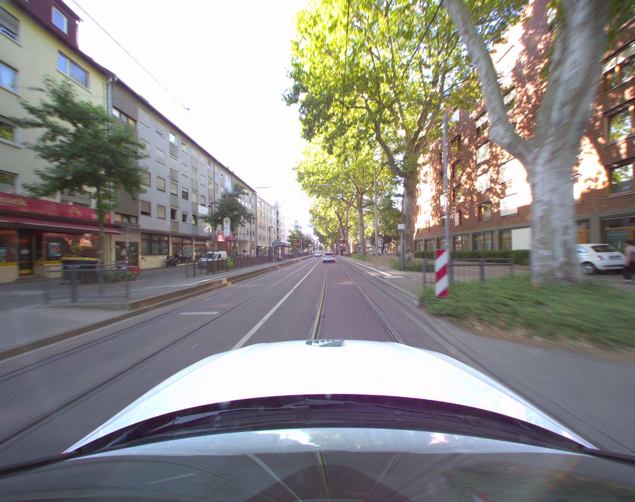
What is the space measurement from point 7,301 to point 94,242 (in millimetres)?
11342

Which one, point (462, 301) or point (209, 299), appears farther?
point (209, 299)

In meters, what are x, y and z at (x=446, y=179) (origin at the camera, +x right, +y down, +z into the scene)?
(2.99, -1.66, 5.70)

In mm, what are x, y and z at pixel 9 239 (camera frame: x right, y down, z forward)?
(-19449, -618, 14772)

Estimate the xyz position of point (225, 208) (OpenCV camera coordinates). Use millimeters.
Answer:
(-11527, -4846, 28428)

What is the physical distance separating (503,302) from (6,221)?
19.7m

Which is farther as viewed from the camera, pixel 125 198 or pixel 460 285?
pixel 125 198

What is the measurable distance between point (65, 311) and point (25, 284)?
10.3 m

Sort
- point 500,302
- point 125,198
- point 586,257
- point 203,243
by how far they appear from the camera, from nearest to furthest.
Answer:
point 500,302, point 586,257, point 125,198, point 203,243

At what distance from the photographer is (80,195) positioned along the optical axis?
45.1 ft

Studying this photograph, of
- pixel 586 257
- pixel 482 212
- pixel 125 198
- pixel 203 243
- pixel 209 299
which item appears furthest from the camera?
pixel 203 243

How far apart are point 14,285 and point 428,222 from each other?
4195cm

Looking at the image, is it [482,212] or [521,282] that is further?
[482,212]

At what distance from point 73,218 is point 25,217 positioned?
2.31 meters

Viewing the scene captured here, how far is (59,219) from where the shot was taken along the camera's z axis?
14.0 m

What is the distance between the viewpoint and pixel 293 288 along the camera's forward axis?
962 centimetres

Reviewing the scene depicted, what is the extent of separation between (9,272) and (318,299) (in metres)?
16.8

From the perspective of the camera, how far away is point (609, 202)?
542 inches

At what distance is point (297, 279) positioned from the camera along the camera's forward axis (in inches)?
524

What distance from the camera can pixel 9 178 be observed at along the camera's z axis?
13264mm

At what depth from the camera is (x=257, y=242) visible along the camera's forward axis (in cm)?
5449

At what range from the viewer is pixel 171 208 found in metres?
25.4

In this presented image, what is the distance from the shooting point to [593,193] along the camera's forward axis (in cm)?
1457
